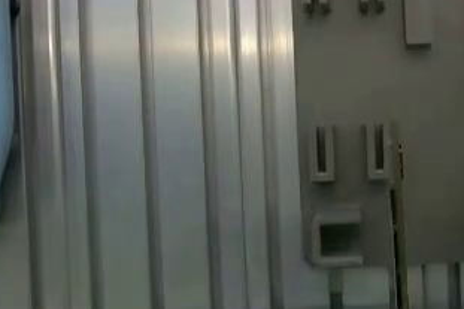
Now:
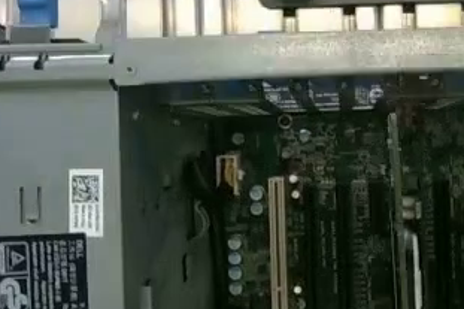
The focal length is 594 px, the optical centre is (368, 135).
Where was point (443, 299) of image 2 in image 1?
out of view
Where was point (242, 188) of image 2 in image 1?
out of view
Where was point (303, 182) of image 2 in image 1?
out of view
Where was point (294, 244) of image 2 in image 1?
out of view
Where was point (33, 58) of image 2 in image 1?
out of view
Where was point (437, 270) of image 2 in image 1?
out of view
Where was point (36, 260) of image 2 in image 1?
out of view
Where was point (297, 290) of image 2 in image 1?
out of view
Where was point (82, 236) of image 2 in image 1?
out of view
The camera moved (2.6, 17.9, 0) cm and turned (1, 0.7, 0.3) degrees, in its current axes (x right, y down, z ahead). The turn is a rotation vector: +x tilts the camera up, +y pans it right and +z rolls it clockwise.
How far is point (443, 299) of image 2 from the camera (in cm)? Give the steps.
Match in image 1: out of view, so can't triangulate
Depth ≈ 37.0 cm
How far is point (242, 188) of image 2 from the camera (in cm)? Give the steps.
Match in image 1: out of view, so can't triangulate
Depth ≈ 36.8 cm
